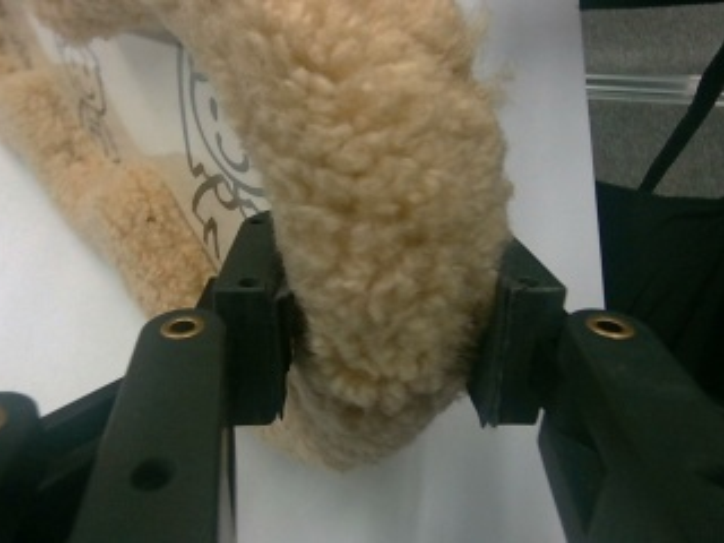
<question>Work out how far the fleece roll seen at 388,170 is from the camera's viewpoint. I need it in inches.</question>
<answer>About 2.9 in.</answer>
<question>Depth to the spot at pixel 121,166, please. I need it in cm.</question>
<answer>About 18.6 cm.</answer>
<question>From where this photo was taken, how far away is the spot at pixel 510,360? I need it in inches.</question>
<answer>About 3.2 in.</answer>
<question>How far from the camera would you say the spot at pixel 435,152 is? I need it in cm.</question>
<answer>About 7.5 cm.</answer>
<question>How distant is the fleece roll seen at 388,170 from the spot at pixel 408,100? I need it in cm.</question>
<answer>About 1.0 cm.</answer>
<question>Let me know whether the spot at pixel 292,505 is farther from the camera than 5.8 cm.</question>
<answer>Yes.</answer>
